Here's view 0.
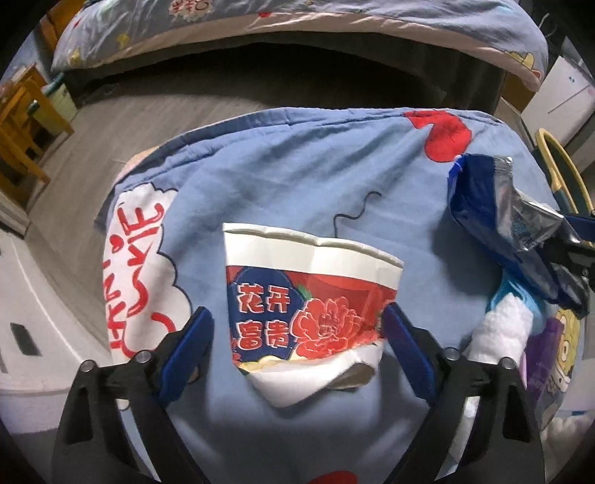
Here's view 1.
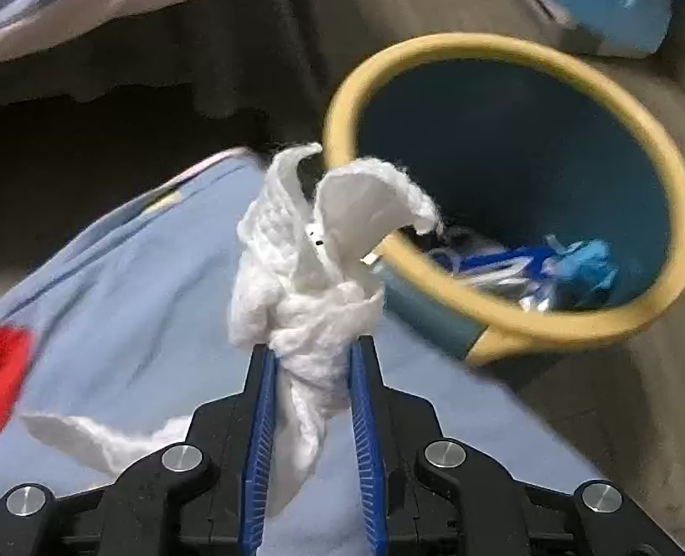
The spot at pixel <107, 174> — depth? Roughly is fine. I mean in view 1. 609 millimetres.
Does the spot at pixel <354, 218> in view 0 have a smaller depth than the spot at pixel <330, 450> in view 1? Yep.
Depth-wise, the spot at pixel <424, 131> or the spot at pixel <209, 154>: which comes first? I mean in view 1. The spot at pixel <424, 131>.
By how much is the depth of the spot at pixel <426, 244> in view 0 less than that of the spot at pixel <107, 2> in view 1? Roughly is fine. 161 millimetres.
